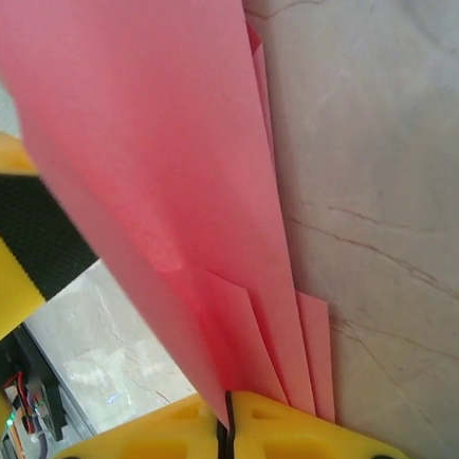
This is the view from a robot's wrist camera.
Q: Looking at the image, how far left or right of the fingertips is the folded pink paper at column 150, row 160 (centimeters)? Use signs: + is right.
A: -1.4
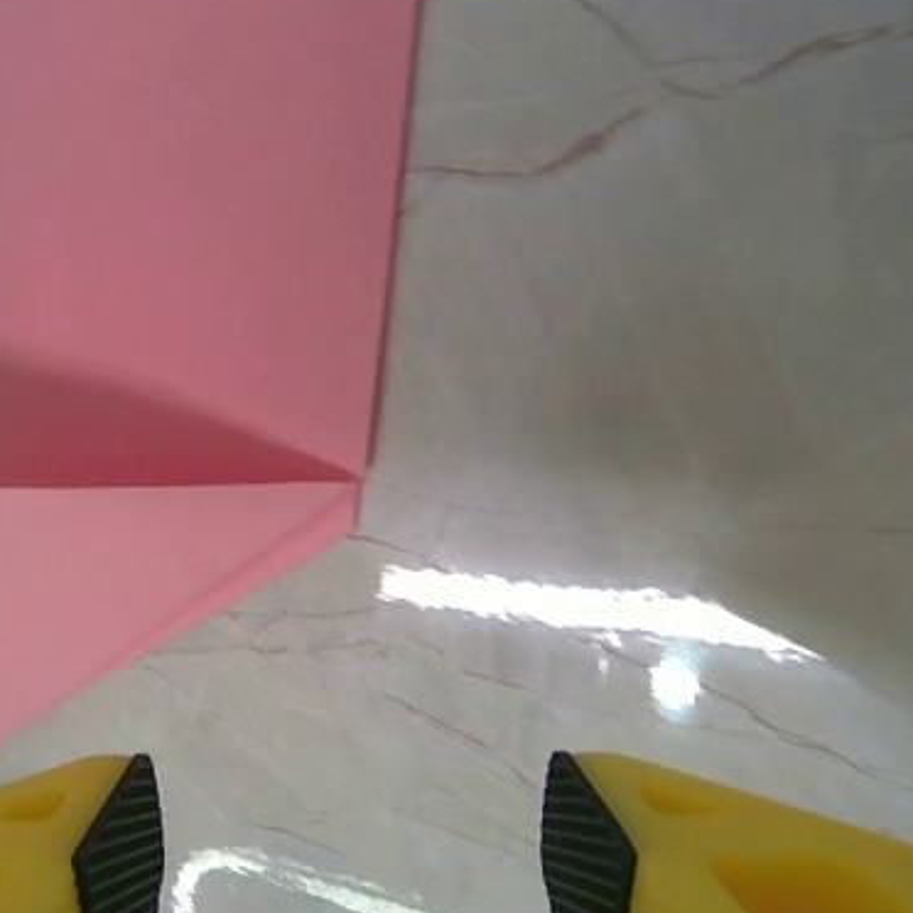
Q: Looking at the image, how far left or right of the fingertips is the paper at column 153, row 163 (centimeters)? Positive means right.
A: -2.8
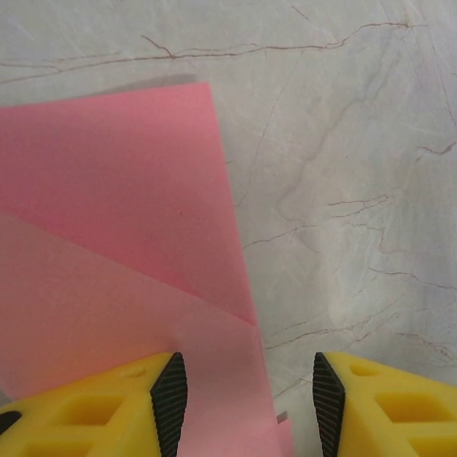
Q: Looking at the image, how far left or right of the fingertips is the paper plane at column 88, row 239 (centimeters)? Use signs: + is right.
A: -3.4
